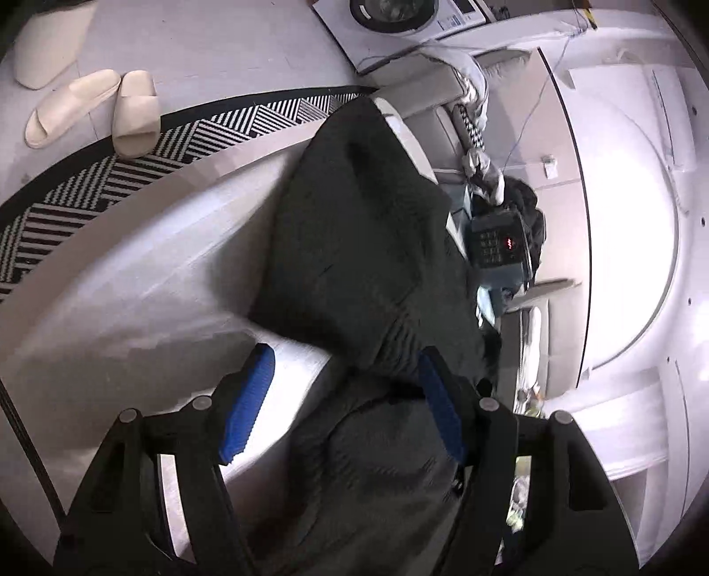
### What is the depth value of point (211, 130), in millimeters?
Roughly 707 mm.

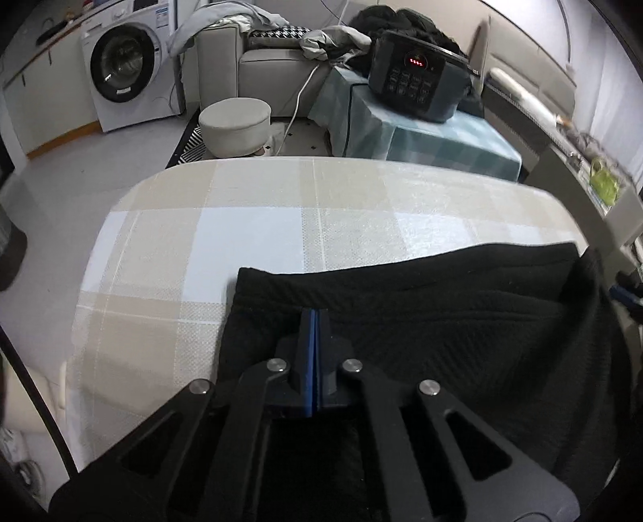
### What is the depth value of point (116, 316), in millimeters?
Roughly 133 mm.

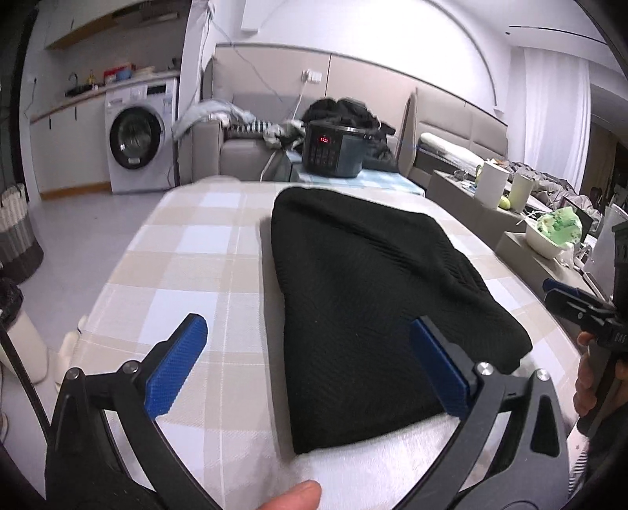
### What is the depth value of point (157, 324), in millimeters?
Roughly 221 mm.

